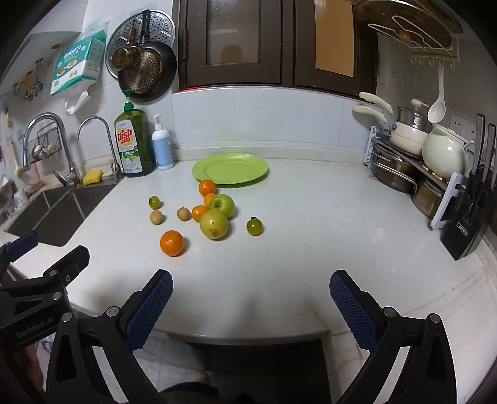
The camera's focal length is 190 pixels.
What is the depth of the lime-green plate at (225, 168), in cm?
55.5
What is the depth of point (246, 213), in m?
0.39
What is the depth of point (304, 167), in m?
0.60
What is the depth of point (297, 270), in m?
0.28
